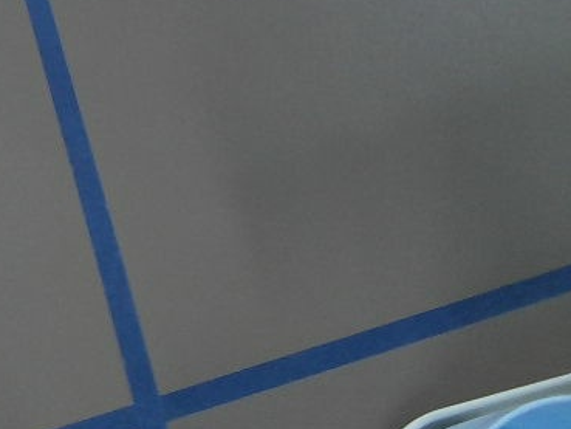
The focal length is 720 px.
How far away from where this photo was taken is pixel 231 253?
0.285 m

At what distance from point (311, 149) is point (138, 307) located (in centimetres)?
9.6

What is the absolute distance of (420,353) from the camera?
28.4 centimetres

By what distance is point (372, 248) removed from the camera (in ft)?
0.960

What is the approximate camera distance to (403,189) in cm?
30.0

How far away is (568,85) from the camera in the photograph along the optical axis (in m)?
0.321

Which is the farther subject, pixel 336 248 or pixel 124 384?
pixel 336 248

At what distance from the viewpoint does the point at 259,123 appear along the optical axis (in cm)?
30.1

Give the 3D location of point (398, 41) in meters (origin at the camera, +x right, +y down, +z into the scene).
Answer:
(0.048, -0.075, 0.318)

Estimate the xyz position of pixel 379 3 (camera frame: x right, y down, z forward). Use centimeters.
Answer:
(4.1, -9.2, 32.1)

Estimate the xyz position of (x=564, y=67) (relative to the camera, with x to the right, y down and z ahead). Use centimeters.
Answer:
(11.8, -6.3, 32.3)

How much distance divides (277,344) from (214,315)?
27mm

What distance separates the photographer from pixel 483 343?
0.288m

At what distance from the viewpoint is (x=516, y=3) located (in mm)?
329

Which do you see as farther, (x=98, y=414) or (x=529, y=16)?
(x=529, y=16)

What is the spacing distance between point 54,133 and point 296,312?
0.122m

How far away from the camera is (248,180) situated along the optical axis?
294 mm

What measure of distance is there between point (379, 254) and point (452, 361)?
49 mm

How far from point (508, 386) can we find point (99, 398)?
0.155m

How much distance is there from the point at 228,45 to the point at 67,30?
70 millimetres

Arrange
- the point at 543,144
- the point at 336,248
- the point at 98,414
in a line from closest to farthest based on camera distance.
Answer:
the point at 98,414, the point at 336,248, the point at 543,144

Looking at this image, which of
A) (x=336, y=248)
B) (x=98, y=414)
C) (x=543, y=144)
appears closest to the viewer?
(x=98, y=414)
